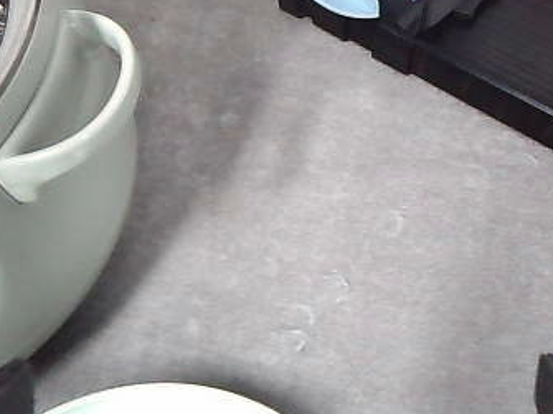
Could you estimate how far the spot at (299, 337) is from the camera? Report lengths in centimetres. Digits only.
33.2
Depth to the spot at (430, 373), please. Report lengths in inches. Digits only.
12.5
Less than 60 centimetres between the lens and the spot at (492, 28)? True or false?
true
